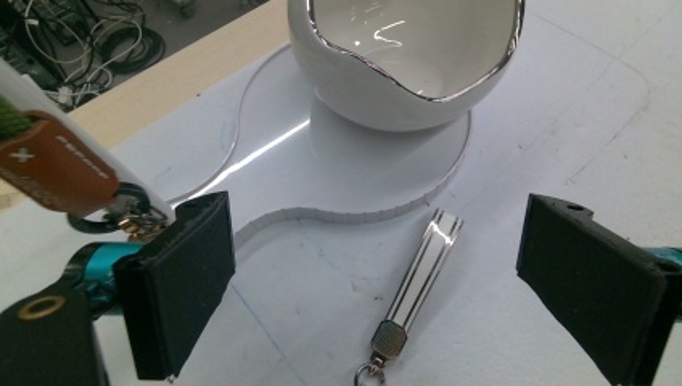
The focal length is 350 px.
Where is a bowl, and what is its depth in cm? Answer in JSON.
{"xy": [404, 60], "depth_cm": 24.9}
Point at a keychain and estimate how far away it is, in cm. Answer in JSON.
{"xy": [390, 338], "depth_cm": 18.5}
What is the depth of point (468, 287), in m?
0.205
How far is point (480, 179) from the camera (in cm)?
23.7
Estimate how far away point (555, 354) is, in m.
0.187
